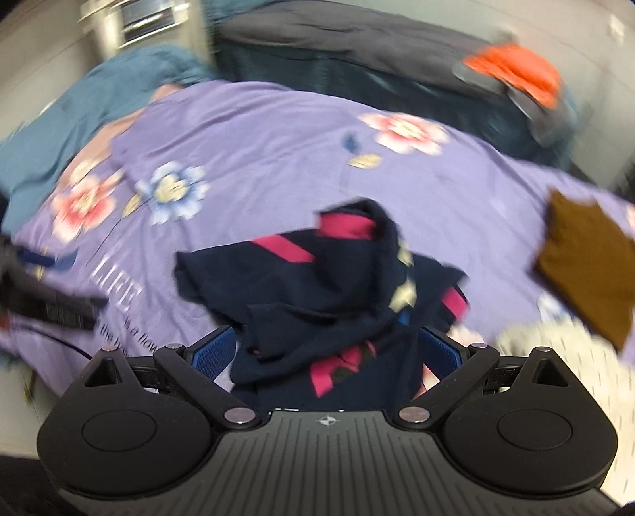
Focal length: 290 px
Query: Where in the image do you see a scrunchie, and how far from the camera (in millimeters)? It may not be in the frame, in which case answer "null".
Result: null
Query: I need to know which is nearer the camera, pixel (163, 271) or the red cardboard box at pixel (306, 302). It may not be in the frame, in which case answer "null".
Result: null
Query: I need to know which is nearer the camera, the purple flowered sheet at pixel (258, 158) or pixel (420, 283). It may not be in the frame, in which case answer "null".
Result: Pixel (420, 283).
